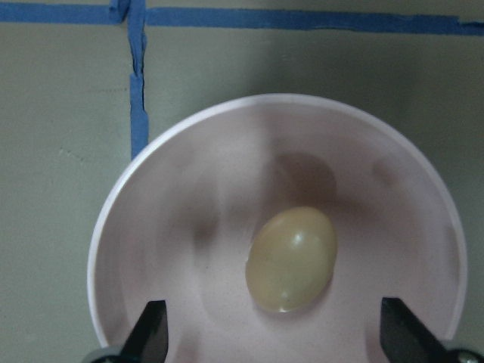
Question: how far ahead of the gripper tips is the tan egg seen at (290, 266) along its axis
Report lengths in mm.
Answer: The tan egg seen at (290, 266): 15 millimetres.

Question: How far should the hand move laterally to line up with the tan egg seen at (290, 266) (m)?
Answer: Estimate: 0.010 metres to the right.

